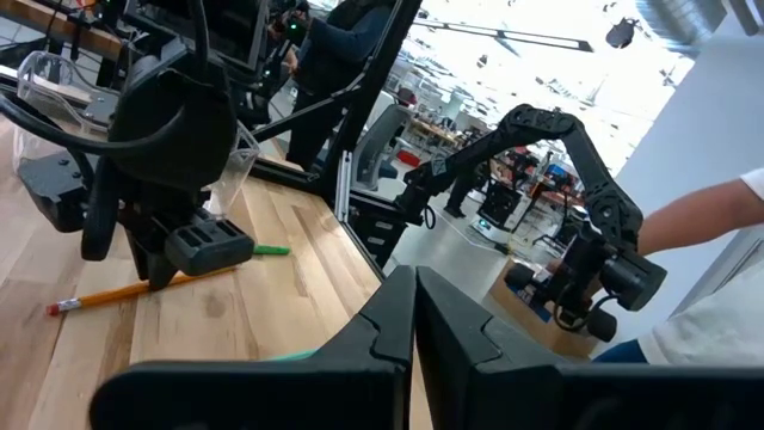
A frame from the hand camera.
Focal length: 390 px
Give the along-axis distance from the fingertip plane to the orange pencil.
[A] 53 centimetres [B] 18 centimetres [C] 31 centimetres
Answer: B
Before grasping the orange pencil, should you move the gripper right?
[A] No [B] Yes
Answer: A
In the wrist-mounted camera's picture, how far above or below the tool's aim does the orange pencil appear?
[A] down by 12 centimetres [B] up by 12 centimetres
Answer: A
